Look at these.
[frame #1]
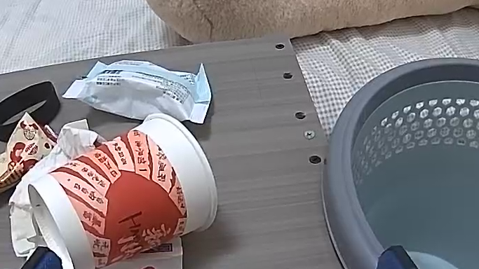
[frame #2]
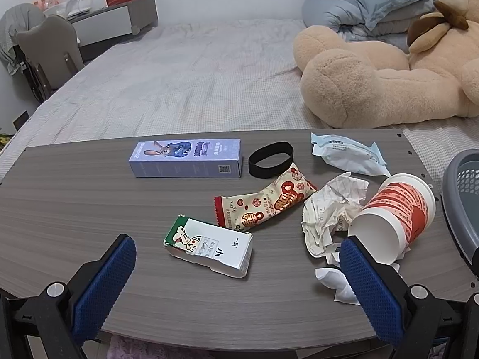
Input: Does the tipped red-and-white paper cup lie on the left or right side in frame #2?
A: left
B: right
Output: B
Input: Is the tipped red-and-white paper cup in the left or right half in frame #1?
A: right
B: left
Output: B
